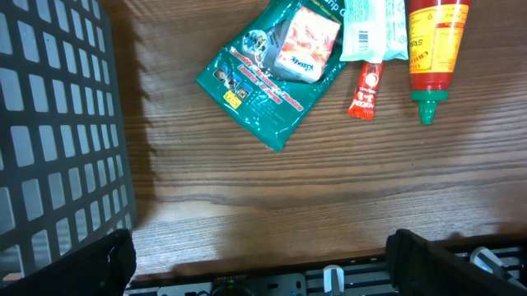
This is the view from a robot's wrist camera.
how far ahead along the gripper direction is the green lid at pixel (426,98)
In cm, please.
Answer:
24.7 cm
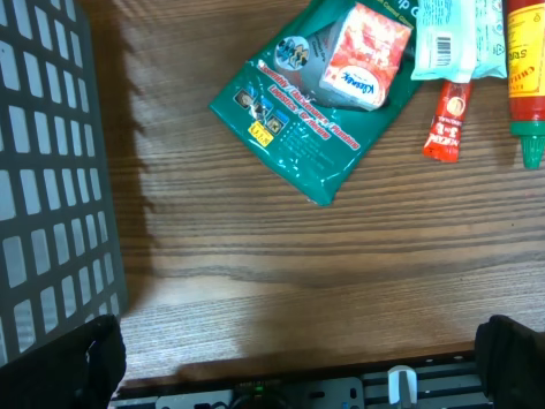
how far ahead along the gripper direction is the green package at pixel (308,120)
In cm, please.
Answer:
25.8 cm
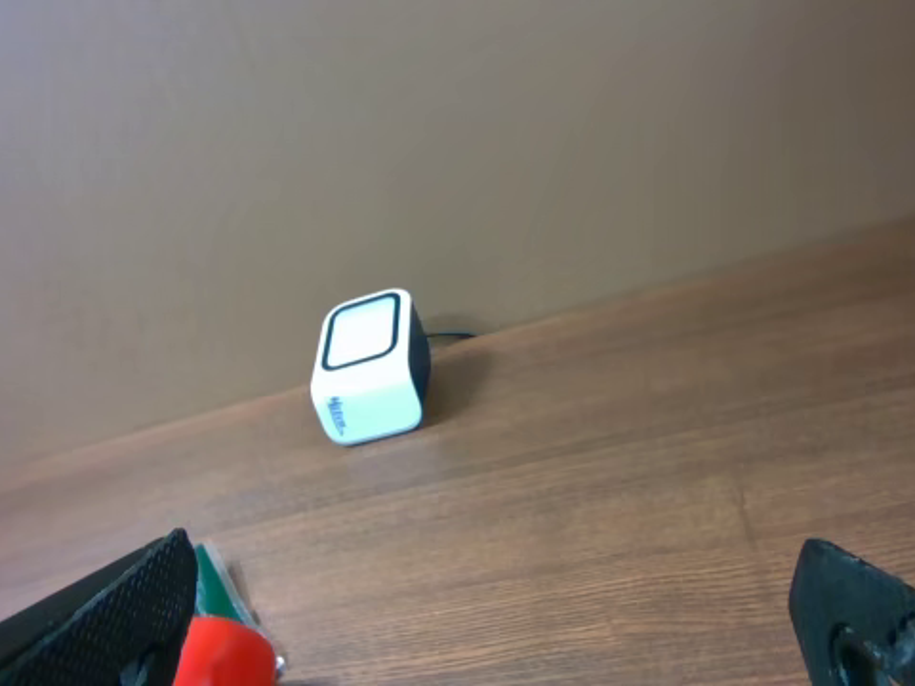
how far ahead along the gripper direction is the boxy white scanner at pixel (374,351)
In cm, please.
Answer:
39.7 cm
